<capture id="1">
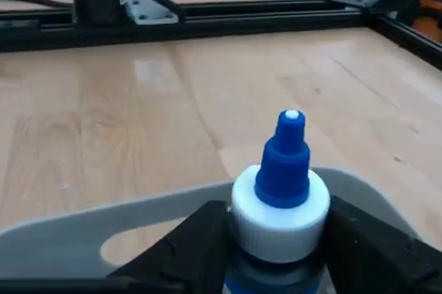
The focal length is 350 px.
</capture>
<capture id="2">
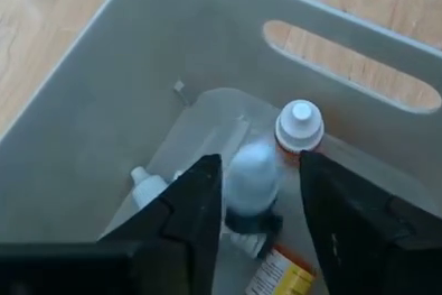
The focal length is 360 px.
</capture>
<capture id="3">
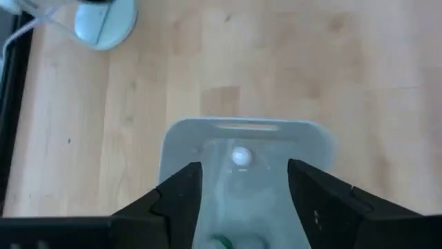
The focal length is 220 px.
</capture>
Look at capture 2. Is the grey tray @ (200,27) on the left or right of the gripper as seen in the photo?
left
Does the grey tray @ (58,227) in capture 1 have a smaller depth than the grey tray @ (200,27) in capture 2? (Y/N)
Y
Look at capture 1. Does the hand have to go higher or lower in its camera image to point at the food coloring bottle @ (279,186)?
up
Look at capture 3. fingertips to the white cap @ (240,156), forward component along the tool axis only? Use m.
about 0.116 m
